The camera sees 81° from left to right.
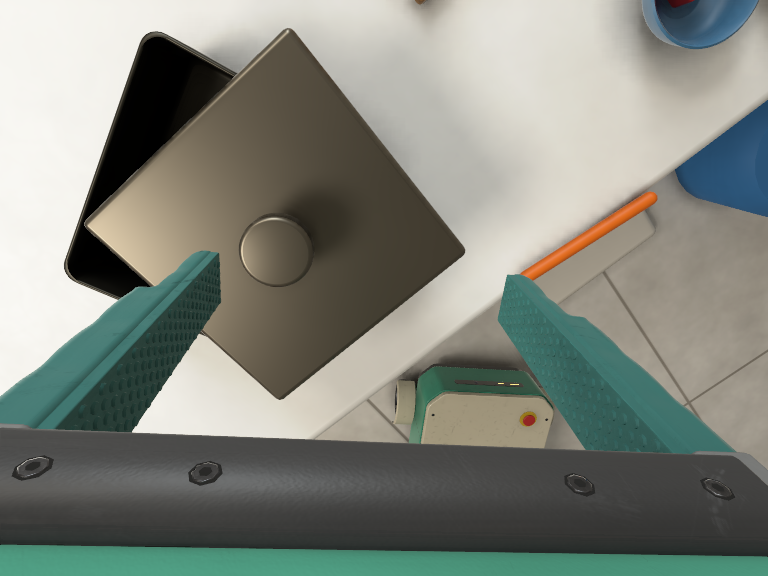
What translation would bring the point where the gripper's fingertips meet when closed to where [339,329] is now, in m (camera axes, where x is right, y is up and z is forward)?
(-0.032, -0.038, 0.207)

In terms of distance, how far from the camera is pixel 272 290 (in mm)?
398

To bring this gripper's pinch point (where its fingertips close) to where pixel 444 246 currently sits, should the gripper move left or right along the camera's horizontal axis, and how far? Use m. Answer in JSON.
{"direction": "right", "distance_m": 0.062}

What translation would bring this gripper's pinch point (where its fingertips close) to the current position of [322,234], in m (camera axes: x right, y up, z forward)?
(-0.044, 0.045, 0.177)

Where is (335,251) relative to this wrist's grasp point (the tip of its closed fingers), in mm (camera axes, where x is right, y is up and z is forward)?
(-33, 31, 183)

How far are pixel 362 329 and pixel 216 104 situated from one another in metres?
0.220

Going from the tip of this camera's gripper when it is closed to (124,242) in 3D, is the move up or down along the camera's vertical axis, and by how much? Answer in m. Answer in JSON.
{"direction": "up", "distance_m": 0.037}

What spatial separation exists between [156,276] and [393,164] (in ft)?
0.725

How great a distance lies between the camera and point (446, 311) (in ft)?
1.813

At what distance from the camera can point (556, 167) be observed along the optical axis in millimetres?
506

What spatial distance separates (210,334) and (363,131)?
0.727ft

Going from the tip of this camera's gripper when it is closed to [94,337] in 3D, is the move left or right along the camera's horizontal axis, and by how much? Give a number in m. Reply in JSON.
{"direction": "left", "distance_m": 0.068}

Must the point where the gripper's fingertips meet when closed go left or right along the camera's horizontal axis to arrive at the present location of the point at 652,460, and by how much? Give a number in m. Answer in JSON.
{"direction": "right", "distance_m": 0.056}

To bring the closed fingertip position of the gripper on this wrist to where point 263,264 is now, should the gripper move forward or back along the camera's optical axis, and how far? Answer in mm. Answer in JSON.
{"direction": "forward", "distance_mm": 135}

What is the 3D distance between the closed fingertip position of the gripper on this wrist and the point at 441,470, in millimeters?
139

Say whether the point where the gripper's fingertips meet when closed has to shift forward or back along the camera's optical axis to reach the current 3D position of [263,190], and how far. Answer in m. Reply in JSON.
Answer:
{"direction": "forward", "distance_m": 0.161}

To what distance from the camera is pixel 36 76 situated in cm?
43.4

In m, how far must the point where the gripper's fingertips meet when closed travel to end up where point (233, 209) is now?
0.210

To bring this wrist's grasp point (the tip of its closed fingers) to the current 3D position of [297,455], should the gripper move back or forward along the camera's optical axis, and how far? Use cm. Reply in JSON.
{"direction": "back", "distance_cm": 13.5}

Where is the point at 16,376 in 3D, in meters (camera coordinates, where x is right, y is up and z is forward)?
(-0.432, -0.104, 0.533)
